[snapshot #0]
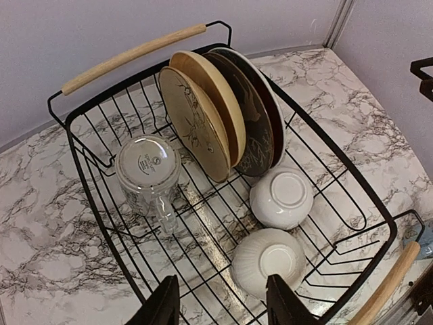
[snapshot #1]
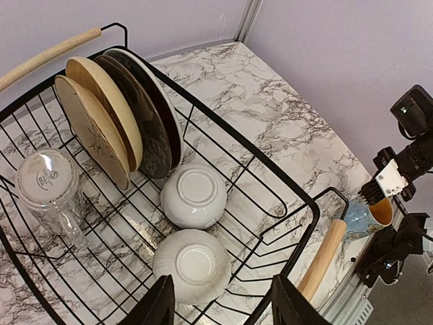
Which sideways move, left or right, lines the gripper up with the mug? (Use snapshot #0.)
Left
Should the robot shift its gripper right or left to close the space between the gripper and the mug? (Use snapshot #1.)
Right
